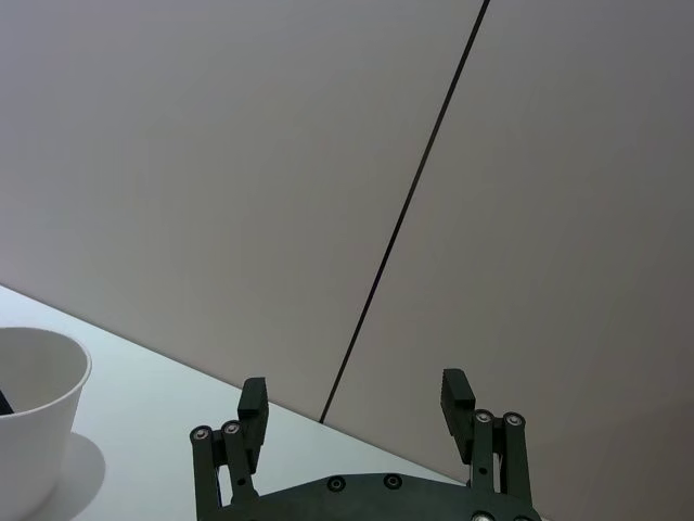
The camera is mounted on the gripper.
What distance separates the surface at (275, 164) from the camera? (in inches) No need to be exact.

Approximately 18 inches.

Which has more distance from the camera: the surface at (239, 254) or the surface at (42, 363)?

The surface at (239, 254).

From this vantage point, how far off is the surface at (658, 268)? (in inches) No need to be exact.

Approximately 17 inches.

